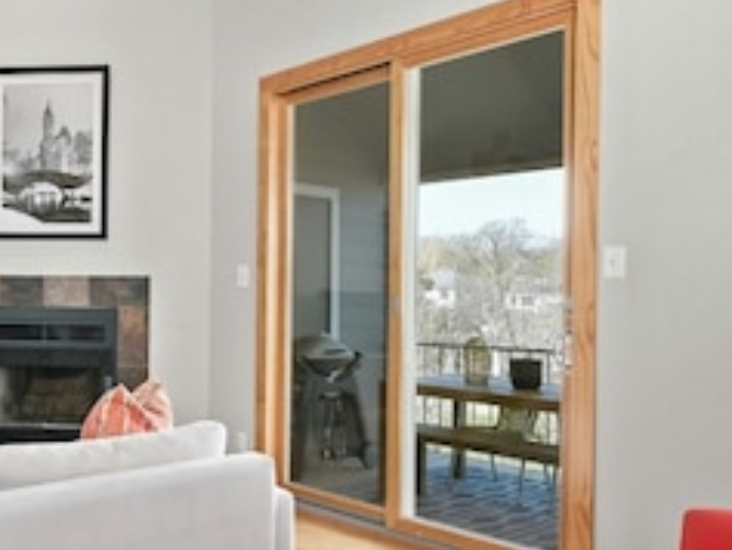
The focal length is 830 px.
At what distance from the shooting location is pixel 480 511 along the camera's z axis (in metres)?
4.09

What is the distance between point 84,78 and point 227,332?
1821 millimetres

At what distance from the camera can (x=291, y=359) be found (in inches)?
194

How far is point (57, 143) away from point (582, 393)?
10.9 feet

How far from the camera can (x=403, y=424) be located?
13.9 feet

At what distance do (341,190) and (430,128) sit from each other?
0.67 meters

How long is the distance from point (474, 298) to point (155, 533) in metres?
2.29

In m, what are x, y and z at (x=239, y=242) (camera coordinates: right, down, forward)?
(-0.80, -0.20, 5.07)

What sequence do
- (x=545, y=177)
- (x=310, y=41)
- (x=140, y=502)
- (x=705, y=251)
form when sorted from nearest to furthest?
(x=140, y=502) → (x=705, y=251) → (x=545, y=177) → (x=310, y=41)

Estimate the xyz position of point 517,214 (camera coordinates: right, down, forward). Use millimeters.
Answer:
(618, -261, 3947)

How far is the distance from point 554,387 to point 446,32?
167 cm

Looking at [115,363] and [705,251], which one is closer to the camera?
[705,251]

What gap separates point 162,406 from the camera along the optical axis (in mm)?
2826

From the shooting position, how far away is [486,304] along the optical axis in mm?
4039

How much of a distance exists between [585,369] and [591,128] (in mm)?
946

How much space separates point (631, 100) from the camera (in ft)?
11.4

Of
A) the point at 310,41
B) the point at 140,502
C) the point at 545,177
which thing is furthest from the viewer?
the point at 310,41

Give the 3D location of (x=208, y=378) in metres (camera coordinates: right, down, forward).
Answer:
(-1.03, 0.67, 5.24)

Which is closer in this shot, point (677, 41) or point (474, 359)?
point (677, 41)

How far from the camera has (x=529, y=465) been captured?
395 centimetres

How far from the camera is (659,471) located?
3352mm

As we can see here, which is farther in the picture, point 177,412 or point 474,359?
point 177,412

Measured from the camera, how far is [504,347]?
397 cm
